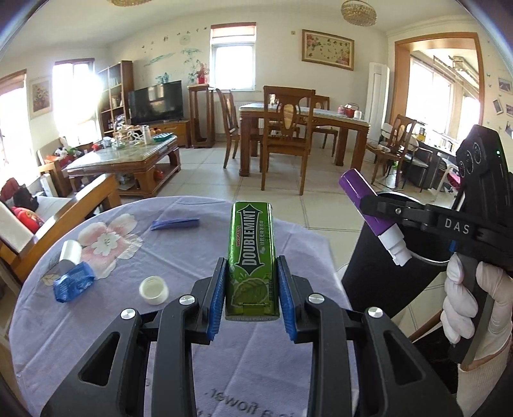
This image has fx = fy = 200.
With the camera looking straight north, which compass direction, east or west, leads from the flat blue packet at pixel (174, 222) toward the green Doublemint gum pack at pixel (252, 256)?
east
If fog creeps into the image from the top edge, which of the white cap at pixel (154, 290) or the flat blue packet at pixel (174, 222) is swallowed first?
the flat blue packet
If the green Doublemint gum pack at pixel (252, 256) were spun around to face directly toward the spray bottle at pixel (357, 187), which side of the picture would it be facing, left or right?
right
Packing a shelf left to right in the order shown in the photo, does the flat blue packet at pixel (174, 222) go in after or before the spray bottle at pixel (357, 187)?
before
